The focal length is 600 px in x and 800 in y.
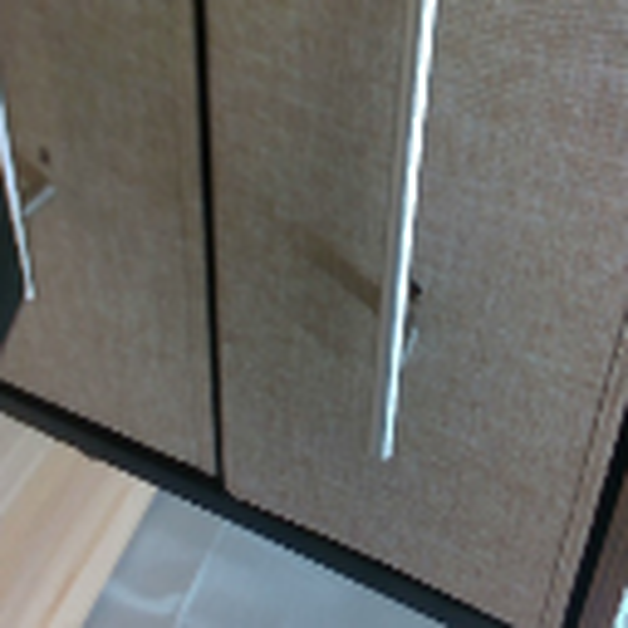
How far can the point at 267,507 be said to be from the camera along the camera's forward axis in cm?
37.2

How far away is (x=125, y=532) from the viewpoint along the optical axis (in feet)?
2.449

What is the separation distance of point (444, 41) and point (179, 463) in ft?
0.839

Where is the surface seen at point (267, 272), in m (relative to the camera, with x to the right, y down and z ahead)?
(-0.024, -0.015, 0.307)

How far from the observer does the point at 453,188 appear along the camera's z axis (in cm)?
25.7

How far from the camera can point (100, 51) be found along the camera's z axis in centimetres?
29.7

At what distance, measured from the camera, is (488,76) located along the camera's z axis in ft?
0.774

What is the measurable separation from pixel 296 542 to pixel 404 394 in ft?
0.382

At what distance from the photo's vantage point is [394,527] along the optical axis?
1.118ft

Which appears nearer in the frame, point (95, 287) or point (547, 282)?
point (547, 282)

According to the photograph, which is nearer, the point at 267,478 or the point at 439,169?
the point at 439,169

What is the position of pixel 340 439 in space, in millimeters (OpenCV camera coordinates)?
(14, 52, 331)

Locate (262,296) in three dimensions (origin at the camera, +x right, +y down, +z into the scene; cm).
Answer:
(-2.7, -0.6, 31.4)

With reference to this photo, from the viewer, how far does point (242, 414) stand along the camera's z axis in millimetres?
351

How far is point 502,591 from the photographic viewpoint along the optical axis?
0.329 metres

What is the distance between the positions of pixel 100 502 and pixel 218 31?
1.711 feet

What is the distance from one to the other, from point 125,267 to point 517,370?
0.213 meters

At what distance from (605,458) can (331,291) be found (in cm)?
13.8

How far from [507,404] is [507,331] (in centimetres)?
3.0

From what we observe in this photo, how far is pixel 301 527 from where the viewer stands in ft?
1.208
